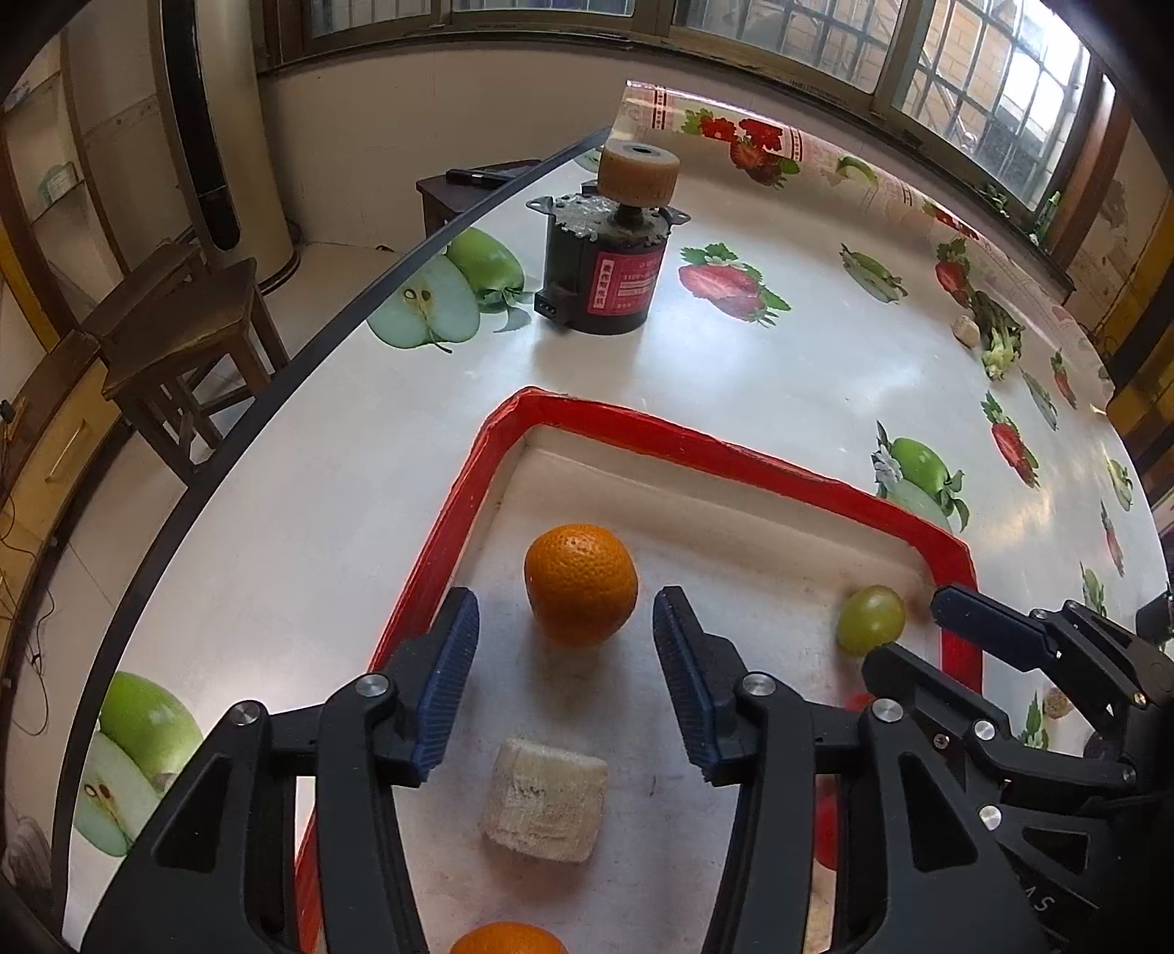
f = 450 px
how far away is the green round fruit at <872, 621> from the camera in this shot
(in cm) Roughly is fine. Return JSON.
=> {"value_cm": 13}
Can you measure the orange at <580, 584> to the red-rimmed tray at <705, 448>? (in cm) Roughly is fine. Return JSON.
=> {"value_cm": 7}
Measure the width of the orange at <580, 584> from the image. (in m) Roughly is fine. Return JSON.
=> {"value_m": 0.03}
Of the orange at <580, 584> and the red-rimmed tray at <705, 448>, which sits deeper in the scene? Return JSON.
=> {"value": "red-rimmed tray"}
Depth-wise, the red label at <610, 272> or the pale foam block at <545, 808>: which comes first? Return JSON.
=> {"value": "pale foam block"}
